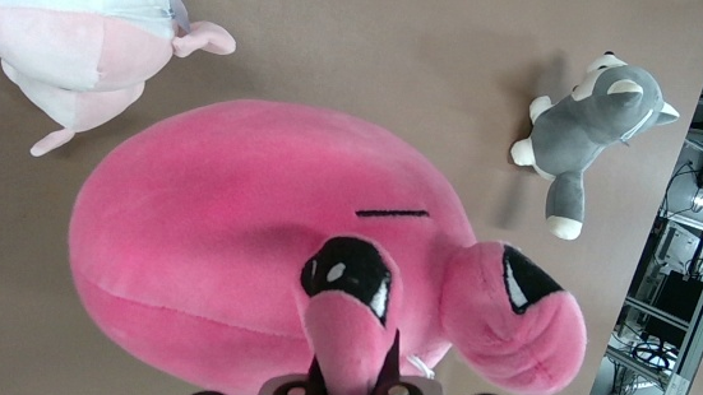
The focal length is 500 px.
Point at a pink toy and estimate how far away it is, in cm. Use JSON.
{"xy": [254, 237], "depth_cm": 18.1}
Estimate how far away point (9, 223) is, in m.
0.403
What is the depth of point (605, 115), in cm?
64.0
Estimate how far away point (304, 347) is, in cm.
17.7
